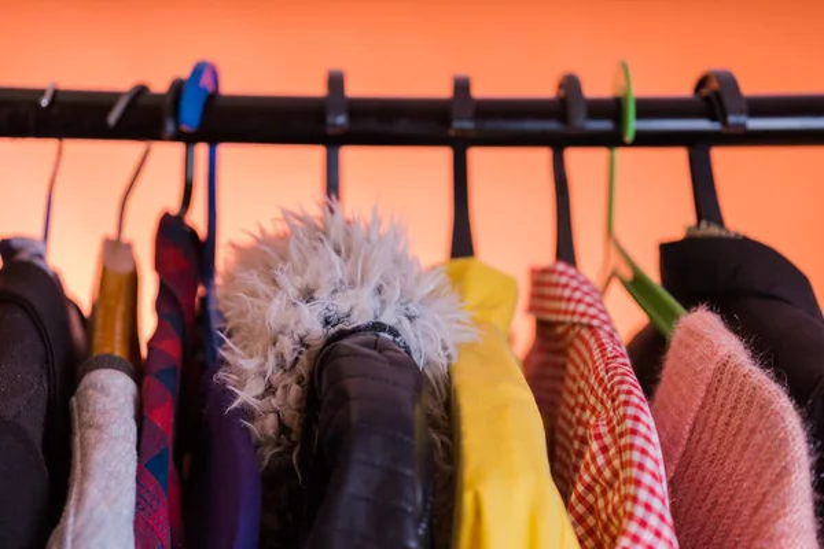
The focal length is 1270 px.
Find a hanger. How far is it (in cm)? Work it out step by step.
Pixel: (190, 124)
Opposite edges: (195, 66), (214, 363)
Span in pixels = sqrt((214 - 195)^2 + (363 - 66)^2) = 298 px
Actual span ≈ 16.7 cm
Depth = focal length * actual span / span in pixels = 1270 * 16.7 / 298 = 71.2 cm
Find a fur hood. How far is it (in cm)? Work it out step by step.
Pixel: (323, 304)
Opposite edges: (227, 334), (458, 298)
Span in pixels = sqrt((458 - 227)^2 + (334 - 298)^2) = 234 px
Actual span ≈ 11.8 cm
Depth = focal length * actual span / span in pixels = 1270 * 11.8 / 234 = 64.0 cm
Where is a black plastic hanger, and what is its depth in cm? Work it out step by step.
Pixel: (559, 166)
Opposite edges: (561, 260), (571, 74)
Span in pixels = sqrt((571 - 561)^2 + (260 - 74)^2) = 186 px
Actual span ≈ 10.7 cm
Depth = focal length * actual span / span in pixels = 1270 * 10.7 / 186 = 73.1 cm
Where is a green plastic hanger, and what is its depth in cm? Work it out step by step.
Pixel: (624, 262)
Opposite edges: (621, 62), (665, 334)
Span in pixels = sqrt((665 - 621)^2 + (334 - 62)^2) = 276 px
Actual span ≈ 16.0 cm
Depth = focal length * actual span / span in pixels = 1270 * 16.0 / 276 = 73.6 cm
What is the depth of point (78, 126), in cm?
71.8
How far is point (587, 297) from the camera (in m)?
0.717
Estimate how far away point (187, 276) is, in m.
0.729
